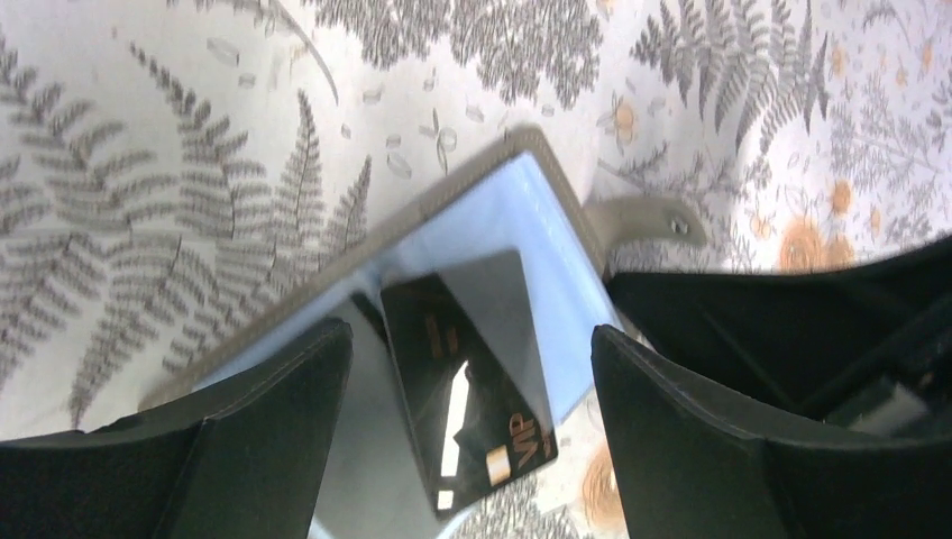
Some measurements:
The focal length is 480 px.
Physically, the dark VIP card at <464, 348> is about eighty-four millimetres in length.
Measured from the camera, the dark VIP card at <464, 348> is one hundred sixty-nine millimetres away.
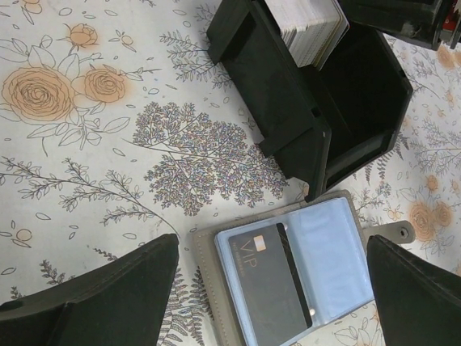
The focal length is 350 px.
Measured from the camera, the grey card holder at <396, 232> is three hundred twenty-one millimetres away.
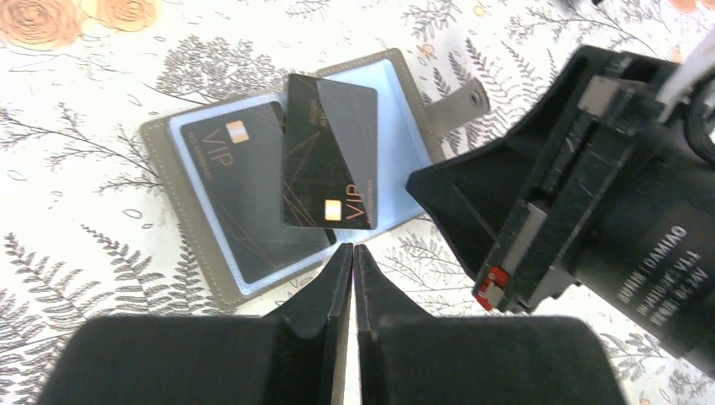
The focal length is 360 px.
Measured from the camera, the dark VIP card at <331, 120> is two hundred three millimetres away.
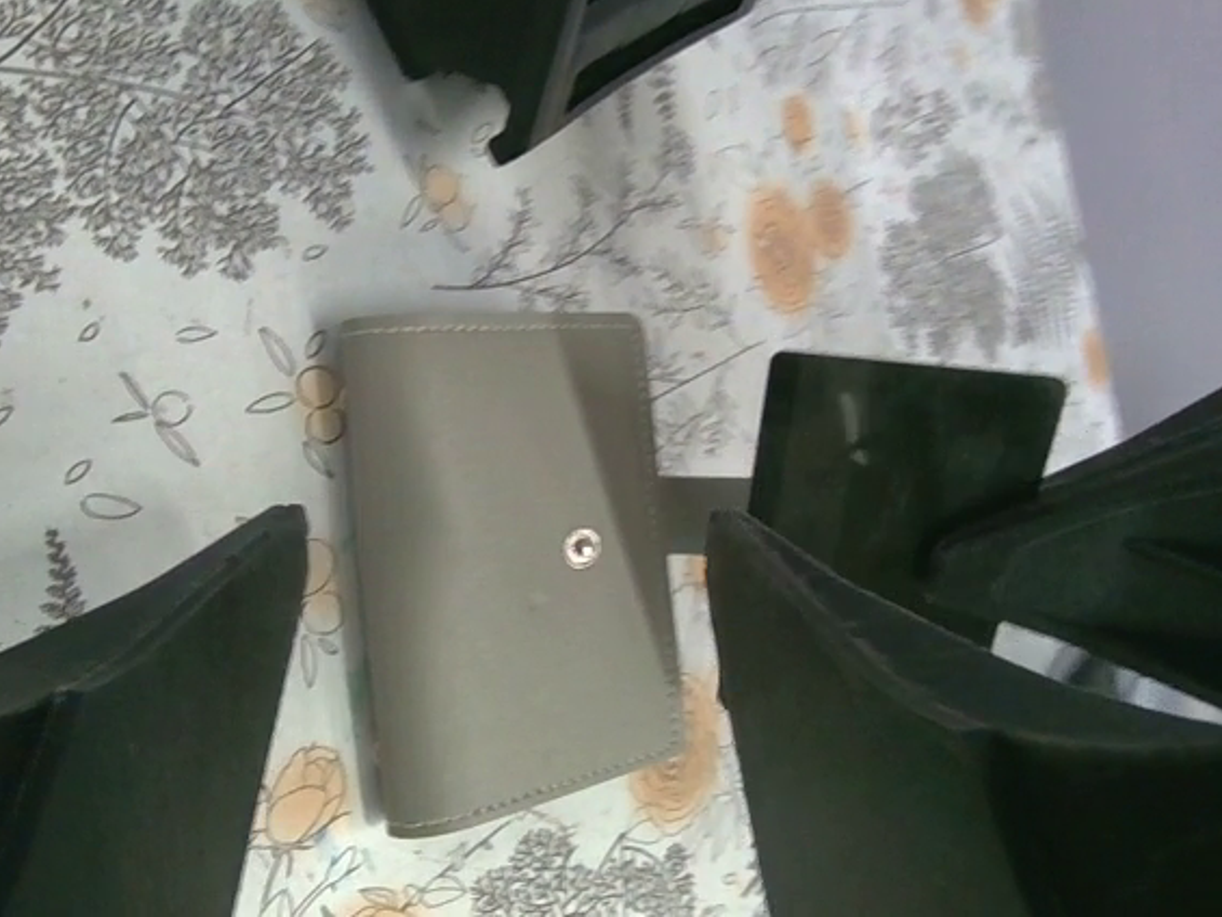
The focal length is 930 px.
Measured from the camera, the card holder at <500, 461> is one hundred ninety-seven millimetres away.
